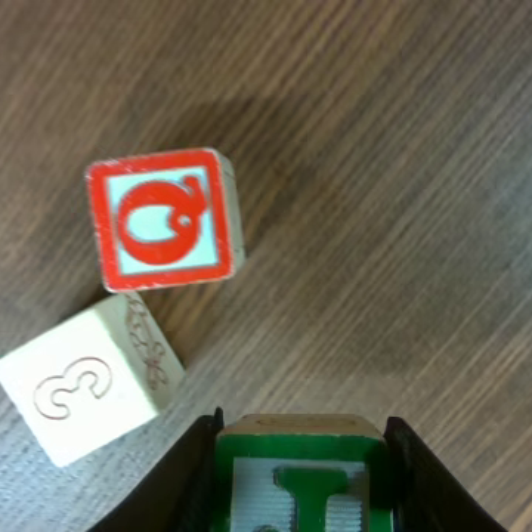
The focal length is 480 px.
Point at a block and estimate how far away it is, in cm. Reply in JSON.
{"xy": [89, 379], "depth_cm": 11.2}
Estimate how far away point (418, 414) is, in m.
0.147
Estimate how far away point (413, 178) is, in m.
0.139
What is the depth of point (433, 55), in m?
0.135
